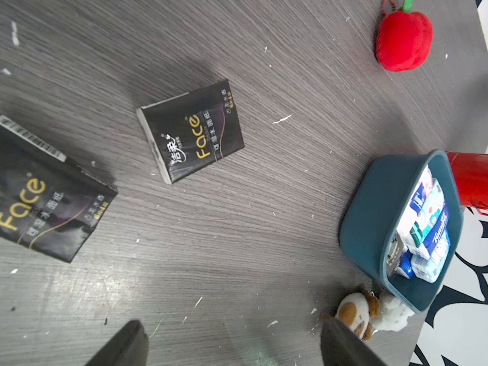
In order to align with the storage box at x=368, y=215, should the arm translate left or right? right
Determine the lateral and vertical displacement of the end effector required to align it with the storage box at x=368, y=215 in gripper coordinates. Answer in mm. right 163, then down 52
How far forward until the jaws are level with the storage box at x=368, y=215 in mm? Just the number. 177
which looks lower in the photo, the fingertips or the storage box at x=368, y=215 the fingertips
